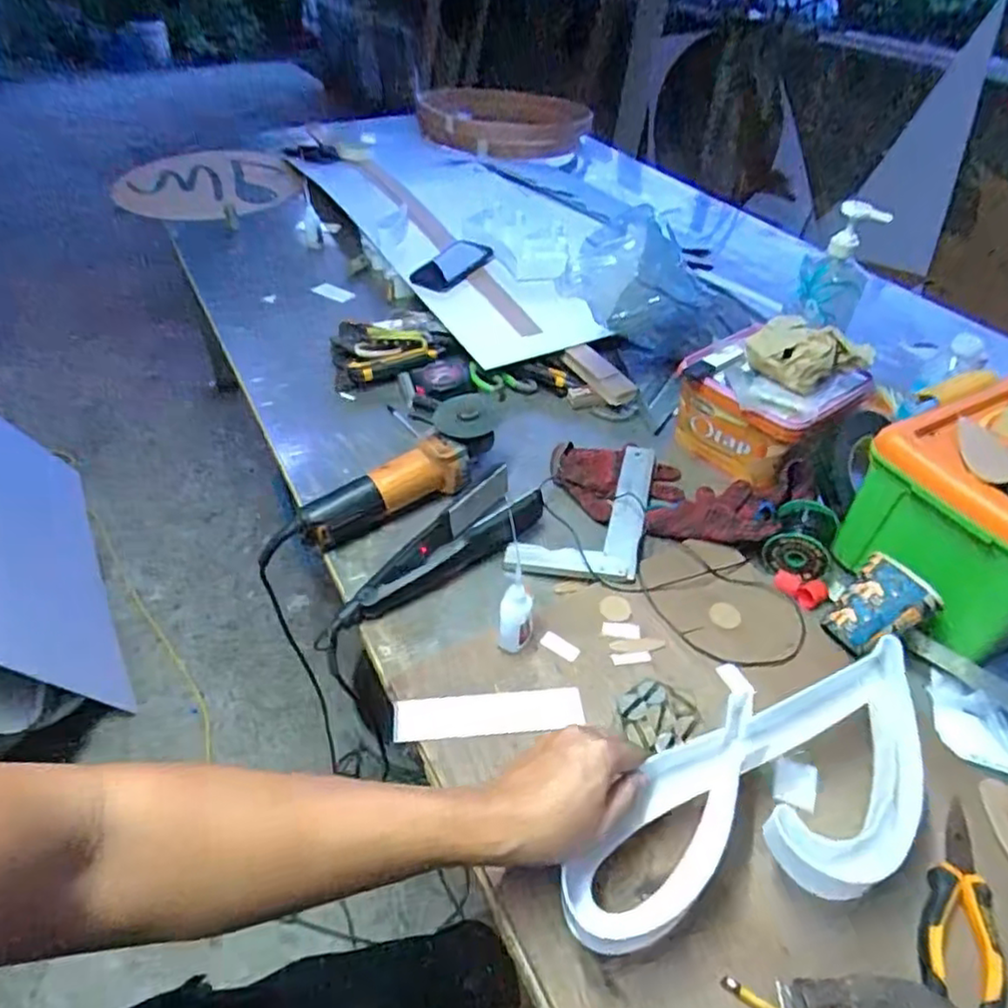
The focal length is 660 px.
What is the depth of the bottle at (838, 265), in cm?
89.9
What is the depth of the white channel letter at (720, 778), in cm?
50.4
